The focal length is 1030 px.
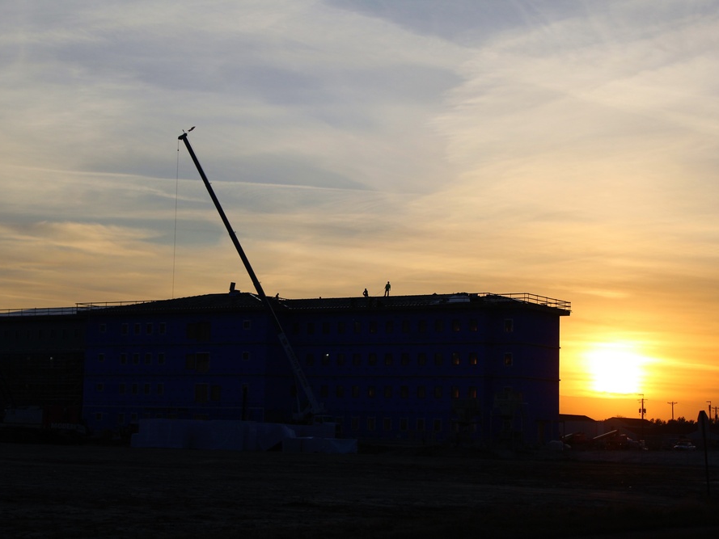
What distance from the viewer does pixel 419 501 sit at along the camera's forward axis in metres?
26.6

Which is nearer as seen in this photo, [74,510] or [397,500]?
[74,510]

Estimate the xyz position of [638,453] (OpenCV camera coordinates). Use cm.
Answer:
(2119, 1401, 7849)

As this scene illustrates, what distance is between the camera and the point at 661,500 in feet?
95.1

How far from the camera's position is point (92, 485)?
2951 cm

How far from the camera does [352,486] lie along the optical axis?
3269 cm

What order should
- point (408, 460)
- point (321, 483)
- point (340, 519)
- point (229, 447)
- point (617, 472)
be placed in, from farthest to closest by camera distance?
point (229, 447) → point (408, 460) → point (617, 472) → point (321, 483) → point (340, 519)

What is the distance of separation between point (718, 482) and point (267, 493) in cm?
1989

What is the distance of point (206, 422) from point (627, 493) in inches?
1699

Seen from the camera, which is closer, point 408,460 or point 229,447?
point 408,460

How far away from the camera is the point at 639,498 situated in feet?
96.8

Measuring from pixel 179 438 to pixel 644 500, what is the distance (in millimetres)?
46642

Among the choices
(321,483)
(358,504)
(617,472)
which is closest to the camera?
(358,504)

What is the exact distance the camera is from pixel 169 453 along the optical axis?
5932 cm

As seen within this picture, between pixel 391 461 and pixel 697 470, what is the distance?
15.9 meters

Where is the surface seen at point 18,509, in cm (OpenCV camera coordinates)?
(-713, 502, 2137)

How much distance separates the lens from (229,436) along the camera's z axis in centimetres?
6980

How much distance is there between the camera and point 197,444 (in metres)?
69.9

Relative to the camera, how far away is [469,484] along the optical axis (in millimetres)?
35068

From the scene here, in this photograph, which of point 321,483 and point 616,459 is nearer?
point 321,483

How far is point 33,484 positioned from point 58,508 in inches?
303

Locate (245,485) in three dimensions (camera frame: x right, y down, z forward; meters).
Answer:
(-3.48, 6.59, 31.30)

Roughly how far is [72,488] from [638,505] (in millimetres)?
15091
